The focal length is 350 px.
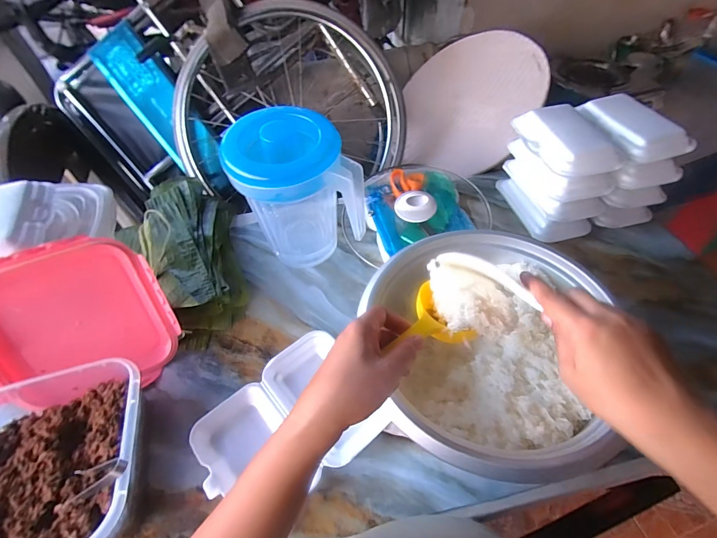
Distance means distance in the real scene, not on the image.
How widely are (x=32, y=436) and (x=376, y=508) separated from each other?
1.405 feet

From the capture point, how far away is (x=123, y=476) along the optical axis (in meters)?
0.36

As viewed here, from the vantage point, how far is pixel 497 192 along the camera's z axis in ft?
2.40

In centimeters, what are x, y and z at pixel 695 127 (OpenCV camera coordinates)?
(132.2, -55.7, 137.0)

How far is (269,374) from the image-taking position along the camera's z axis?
512 millimetres

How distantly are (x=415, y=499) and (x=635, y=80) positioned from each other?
153.8 cm

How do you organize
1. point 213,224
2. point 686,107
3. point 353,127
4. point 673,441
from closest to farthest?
1. point 673,441
2. point 213,224
3. point 353,127
4. point 686,107

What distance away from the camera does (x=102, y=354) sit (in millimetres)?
527

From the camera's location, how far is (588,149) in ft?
1.76

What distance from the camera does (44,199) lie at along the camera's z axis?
0.55m

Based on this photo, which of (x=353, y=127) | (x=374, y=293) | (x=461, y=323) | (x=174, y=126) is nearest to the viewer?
(x=461, y=323)

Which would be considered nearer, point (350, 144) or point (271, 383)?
point (271, 383)

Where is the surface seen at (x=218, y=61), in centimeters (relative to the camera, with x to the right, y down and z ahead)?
(-31.5, -46.6, 78.3)

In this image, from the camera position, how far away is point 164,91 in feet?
2.80

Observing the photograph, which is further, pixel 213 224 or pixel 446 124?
pixel 446 124

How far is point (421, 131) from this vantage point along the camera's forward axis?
2.999ft

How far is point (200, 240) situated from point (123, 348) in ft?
0.69

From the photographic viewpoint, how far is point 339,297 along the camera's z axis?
2.031ft

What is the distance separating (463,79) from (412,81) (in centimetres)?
15.1

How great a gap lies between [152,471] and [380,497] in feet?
0.95

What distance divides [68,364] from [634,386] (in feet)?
2.22

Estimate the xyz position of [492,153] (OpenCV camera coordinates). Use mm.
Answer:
(300, -257, 779)
